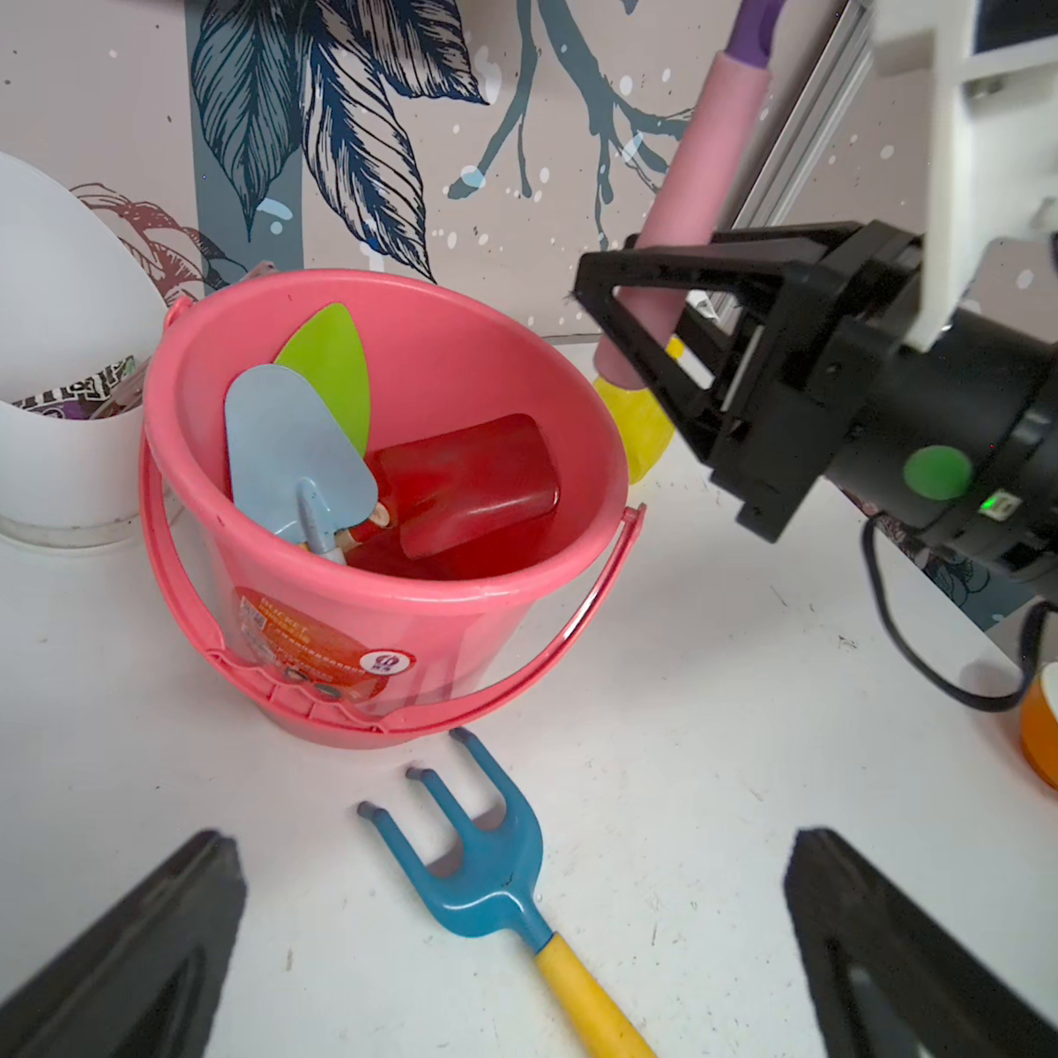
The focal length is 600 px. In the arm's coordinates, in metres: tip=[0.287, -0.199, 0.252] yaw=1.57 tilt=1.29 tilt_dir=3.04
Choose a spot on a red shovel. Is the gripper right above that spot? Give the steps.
Red shovel: pixel (468, 495)
Where the gripper would land: (349, 1056)
Gap right in the image ≈ 0.010 m
Gap up in the image ≈ 0.209 m
Image right, in the arm's axes = (cos(yaw), sin(yaw)) = (cos(1.57), sin(1.57)) = (0.001, 1.000)
Image up, in the arm's axes = (-sin(yaw), cos(yaw)) = (-1.000, 0.001)
Move = gap right × image right + gap up × image up = 0.010 × (0.001, 1.000) + 0.209 × (-1.000, 0.001) = (-0.209, 0.010) m
New position = tip + move = (0.287, -0.199) + (-0.209, 0.010) = (0.078, -0.189) m
Length of the move = √((-0.209)² + 0.010²) = 0.209 m
Lined up (within 0.02 m)? 0.209 ≥ 0.02, so no
